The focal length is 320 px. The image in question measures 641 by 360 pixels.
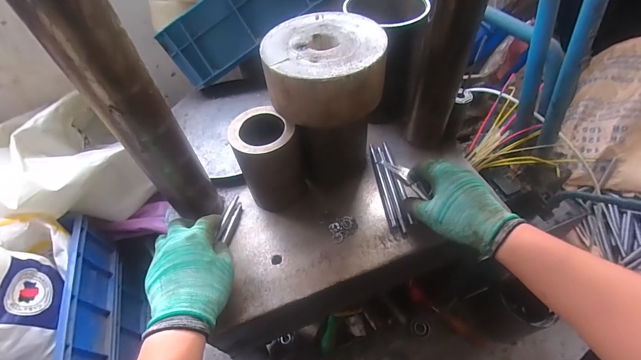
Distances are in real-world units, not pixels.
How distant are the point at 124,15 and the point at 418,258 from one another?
0.927 m

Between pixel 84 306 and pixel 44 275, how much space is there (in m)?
0.103

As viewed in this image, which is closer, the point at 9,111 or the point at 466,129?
the point at 466,129

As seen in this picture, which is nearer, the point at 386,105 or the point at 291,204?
the point at 291,204

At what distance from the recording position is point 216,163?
53.3cm

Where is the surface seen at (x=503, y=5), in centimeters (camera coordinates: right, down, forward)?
(67.5, -64.3, 117.5)

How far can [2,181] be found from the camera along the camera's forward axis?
2.011 feet

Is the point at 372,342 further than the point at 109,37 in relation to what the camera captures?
Yes

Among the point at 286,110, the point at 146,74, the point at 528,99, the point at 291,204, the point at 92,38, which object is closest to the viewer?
the point at 92,38

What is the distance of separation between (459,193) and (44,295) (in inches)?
30.49

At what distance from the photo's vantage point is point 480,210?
0.365 meters

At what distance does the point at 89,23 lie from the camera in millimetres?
253

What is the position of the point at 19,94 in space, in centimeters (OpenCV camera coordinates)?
(-75.5, -21.5, 79.7)

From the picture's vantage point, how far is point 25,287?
59.2 centimetres

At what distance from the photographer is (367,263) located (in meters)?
0.427

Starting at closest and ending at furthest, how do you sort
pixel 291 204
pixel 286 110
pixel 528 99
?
pixel 286 110, pixel 291 204, pixel 528 99

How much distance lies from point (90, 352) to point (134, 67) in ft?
1.934

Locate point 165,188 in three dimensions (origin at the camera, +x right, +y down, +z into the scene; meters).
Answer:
(-0.197, 0.011, 0.401)

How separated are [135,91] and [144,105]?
0.017m

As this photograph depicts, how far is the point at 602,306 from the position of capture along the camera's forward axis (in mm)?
295

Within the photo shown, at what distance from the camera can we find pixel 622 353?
0.282 metres

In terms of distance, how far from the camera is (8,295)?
55.6 centimetres

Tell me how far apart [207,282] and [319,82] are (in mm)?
245
